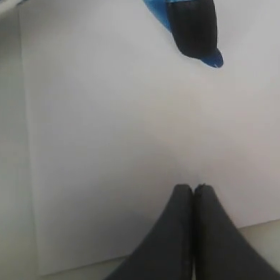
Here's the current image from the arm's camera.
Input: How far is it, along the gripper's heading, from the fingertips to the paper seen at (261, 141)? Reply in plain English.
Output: About 4.4 centimeters, forward only.
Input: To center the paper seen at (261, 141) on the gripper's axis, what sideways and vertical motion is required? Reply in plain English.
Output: Move the gripper 3.1 centimeters right and 0.6 centimeters up.
